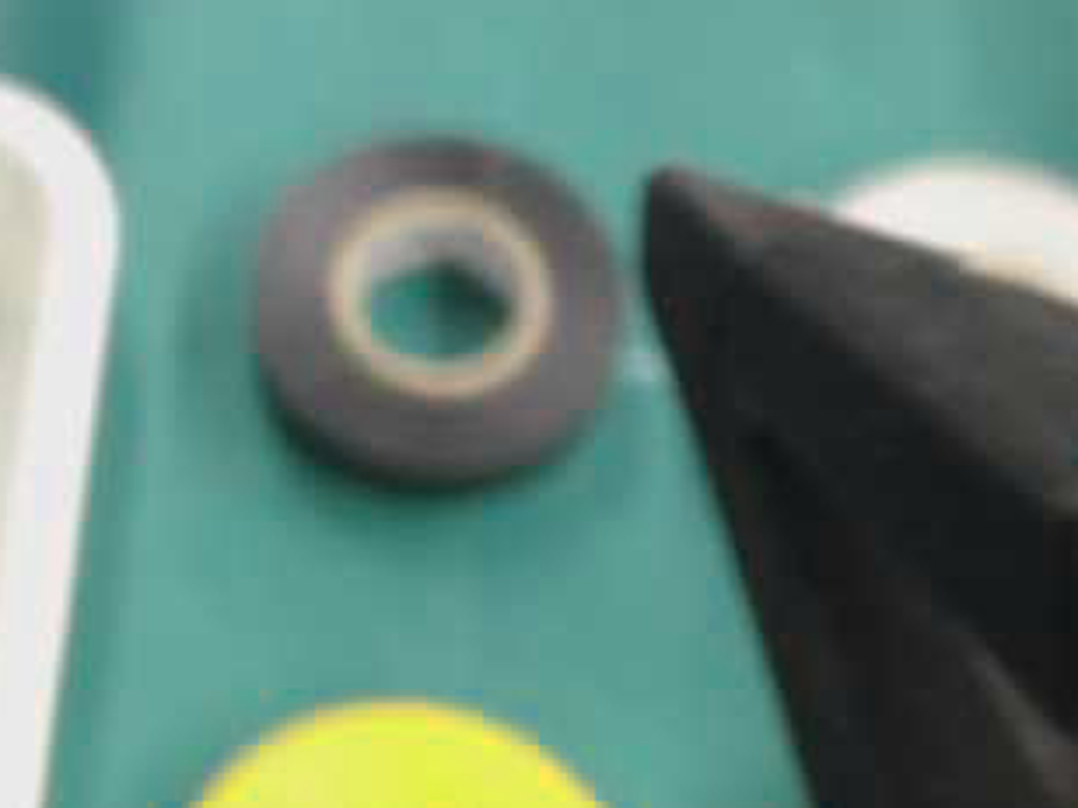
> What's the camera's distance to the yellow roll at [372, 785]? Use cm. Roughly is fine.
35
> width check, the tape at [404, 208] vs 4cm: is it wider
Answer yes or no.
Yes
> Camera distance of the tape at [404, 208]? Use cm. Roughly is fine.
40
